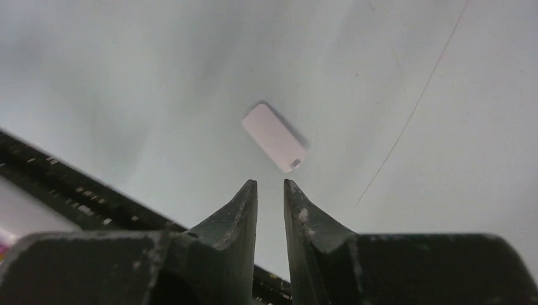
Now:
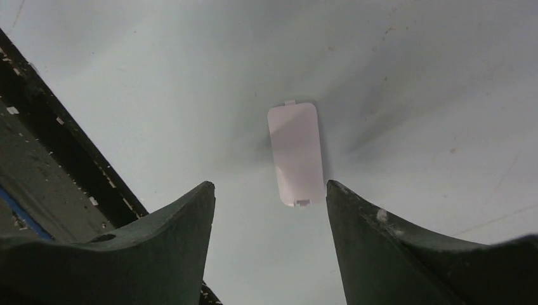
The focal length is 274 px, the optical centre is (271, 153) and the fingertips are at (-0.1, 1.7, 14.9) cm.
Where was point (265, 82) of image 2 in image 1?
[230, 109]
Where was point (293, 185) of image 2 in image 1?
[283, 155]
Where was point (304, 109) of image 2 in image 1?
[259, 109]
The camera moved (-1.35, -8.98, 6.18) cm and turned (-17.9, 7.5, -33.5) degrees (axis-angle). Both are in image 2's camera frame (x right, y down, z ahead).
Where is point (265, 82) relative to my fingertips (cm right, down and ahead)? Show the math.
In image 1: (230, 109)
Lens distortion: small
Without the rotation = (230, 109) rotated by (17.9, -7.5, 33.5) degrees = (250, -14)
Disparity in y = -14 - 82 = -96 px
Pixels from centre = -14 - 153 = -167 px
Depth = (focal length × move down - pixels from centre × move ahead) / disparity = (274 × (-8.98) - (-167) × 6.18) / (-96) = (-2460.52 - (-1032.06)) / (-96) = -1428.46 / (-96) = 14.9 cm
Right of the camera = (x - centre x) × depth / focal length = (265 - 271) × 14.9 / 274 = -0.3 cm
Down from the camera = (y - centre y) × depth / focal length = (82 - 153) × 14.9 / 274 = -3.9 cm
From the fingertips = (right, down, depth) - fingertips = (-0.3, -3.9, 14.9) - (-0.1, 1.7, 14.9) = (-0.2, -5.6, 0.0) cm
Between the fingers? no
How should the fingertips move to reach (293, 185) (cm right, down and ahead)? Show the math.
In image 1: (283, 155)
Lens distortion: small
Without the rotation = (283, 155) rotated by (17.9, -7.5, 33.5) degrees = (271, 68)
Disparity in y = 68 - 185 = -117 px
Pixels from centre = 68 - 153 = -85 px
Depth = (focal length × move down - pixels from centre × move ahead) / disparity = (274 × (-8.98) - (-85) × 6.18) / (-117) = (-2460.52 - (-525.3)) / (-117) = -1935.22 / (-117) = 16.5 cm
Right of the camera = (x - centre x) × depth / focal length = (293 - 271) × 16.5 / 274 = 1.3 cm
Down from the camera = (y - centre y) × depth / focal length = (185 - 153) × 16.5 / 274 = 1.9 cm
From the fingertips = (right, down, depth) - fingertips = (1.3, 1.9, 16.5) - (-0.1, 1.7, 14.9) = (1.4, 0.2, 1.6) cm
Between the fingers? maybe
